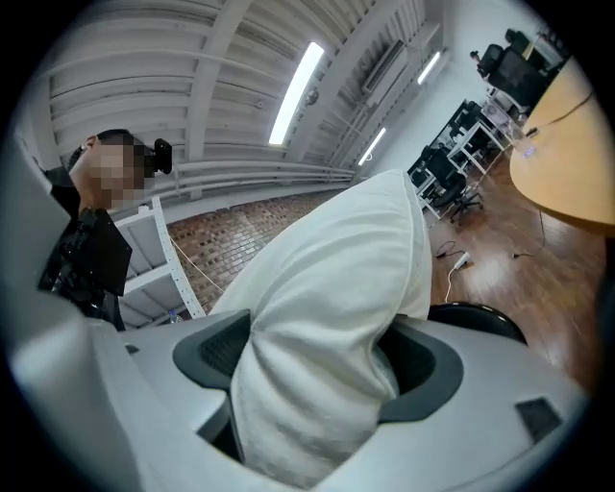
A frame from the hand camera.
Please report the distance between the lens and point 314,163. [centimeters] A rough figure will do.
Around 308 centimeters
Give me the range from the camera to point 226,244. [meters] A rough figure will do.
Around 1.49 meters
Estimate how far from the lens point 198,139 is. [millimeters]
Around 1134 millimeters
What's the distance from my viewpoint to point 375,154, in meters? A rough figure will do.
Around 3.62 meters
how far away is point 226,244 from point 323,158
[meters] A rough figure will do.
Around 3.11 meters
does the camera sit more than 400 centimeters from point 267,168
No
